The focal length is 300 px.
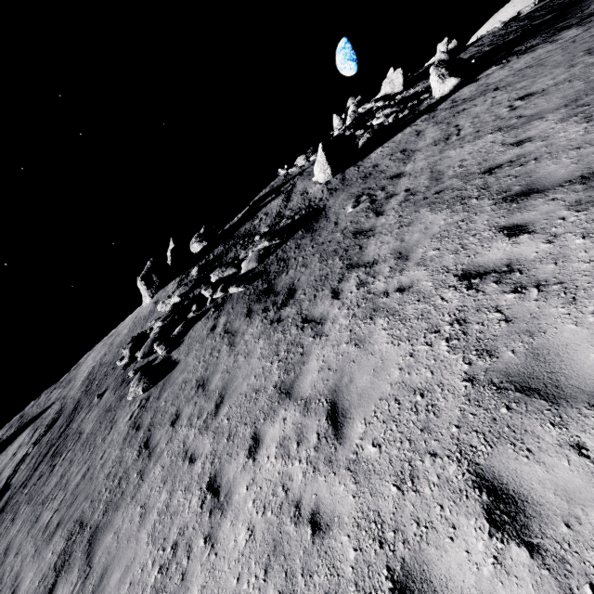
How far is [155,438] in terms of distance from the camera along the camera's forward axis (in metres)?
8.45

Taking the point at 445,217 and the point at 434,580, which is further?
the point at 445,217

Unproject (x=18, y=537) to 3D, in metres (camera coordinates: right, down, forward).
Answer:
(-8.64, 7.46, 9.20)

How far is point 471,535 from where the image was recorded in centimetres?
240

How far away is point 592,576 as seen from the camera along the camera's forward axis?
1.85m

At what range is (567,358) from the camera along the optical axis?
2893 mm

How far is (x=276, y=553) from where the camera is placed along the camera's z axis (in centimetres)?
358

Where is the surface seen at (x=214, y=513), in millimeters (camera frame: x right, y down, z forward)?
(-1361, 3591, 4922)

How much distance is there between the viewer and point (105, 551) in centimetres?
623

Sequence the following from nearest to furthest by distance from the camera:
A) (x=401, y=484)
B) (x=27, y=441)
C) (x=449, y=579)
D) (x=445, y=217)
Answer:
(x=449, y=579) → (x=401, y=484) → (x=445, y=217) → (x=27, y=441)

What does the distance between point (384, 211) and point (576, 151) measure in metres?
5.31

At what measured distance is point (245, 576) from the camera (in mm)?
3656

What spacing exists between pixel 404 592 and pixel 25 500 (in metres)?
14.7

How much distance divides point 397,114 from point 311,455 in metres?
23.3

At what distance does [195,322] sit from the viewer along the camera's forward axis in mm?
13781

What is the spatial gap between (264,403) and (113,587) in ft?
13.1

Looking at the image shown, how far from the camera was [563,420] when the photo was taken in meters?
2.54

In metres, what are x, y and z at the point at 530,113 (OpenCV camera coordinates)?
(6.44, -5.06, 8.20)

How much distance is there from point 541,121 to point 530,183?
10.9 ft

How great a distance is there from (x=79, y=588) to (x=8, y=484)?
11687 mm

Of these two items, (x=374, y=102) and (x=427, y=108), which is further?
(x=374, y=102)

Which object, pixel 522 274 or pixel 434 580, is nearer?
pixel 434 580

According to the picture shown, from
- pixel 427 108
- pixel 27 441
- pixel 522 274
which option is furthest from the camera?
pixel 427 108
